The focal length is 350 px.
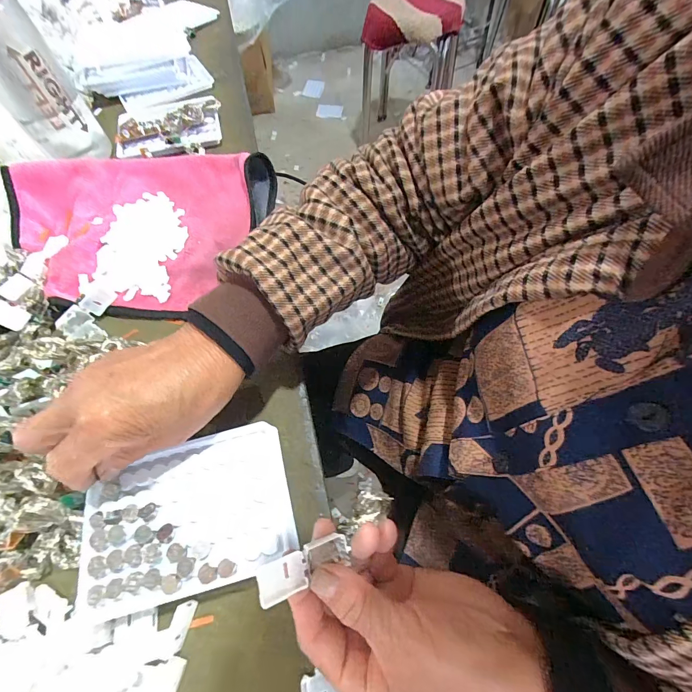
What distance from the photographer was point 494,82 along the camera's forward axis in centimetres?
20.9

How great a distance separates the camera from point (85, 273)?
34.3cm

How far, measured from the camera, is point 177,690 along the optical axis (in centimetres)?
21.0

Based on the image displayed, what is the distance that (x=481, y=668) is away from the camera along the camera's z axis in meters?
0.169

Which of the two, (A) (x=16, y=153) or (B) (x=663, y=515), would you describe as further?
(A) (x=16, y=153)

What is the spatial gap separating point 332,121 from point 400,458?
5.464 feet

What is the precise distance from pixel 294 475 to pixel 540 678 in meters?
0.178

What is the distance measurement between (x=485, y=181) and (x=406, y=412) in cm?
23.8

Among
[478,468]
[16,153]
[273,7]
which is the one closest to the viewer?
[478,468]

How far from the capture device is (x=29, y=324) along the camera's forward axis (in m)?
0.317

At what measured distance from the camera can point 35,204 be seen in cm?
37.6

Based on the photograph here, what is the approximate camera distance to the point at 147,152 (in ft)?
1.403

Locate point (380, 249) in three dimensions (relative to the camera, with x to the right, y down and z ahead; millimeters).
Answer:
(27, -77, 278)

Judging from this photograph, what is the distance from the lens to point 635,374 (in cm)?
17.5

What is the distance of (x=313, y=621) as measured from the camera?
19.5cm

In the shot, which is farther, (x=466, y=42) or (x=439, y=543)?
(x=466, y=42)

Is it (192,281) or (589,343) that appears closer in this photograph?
(589,343)

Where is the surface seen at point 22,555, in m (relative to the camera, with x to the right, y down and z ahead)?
(-0.224, 0.145, 0.241)

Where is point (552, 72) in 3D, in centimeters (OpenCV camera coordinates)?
(11.1, -14.7, 18.7)

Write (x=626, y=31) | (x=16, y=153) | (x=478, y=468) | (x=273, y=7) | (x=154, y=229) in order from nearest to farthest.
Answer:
(x=626, y=31) < (x=478, y=468) < (x=154, y=229) < (x=16, y=153) < (x=273, y=7)

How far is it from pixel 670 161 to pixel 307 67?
2.242m

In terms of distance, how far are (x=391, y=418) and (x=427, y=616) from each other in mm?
239

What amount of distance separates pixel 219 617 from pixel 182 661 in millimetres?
29
